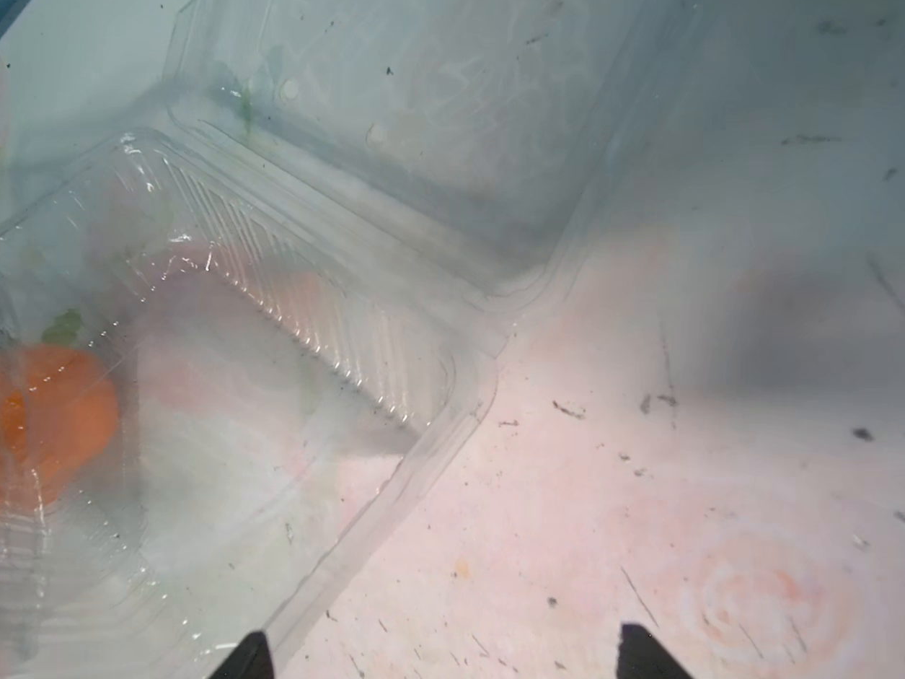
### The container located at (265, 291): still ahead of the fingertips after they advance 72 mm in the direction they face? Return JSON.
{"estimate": true}

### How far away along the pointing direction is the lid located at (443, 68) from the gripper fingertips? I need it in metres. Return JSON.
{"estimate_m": 0.123}

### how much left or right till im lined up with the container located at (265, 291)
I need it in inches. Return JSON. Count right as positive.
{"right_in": -2.9}

